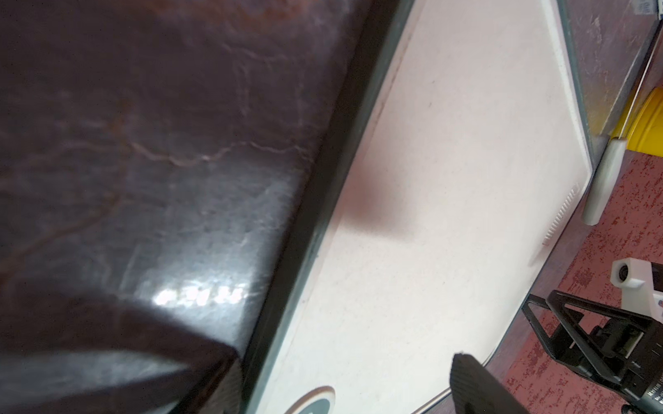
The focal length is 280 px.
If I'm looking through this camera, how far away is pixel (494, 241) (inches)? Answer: 7.9
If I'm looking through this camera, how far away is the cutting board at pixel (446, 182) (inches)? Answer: 4.7
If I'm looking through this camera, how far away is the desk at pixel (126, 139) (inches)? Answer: 2.3
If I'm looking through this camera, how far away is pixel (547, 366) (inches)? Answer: 25.7
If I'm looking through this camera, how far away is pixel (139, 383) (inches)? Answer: 3.1
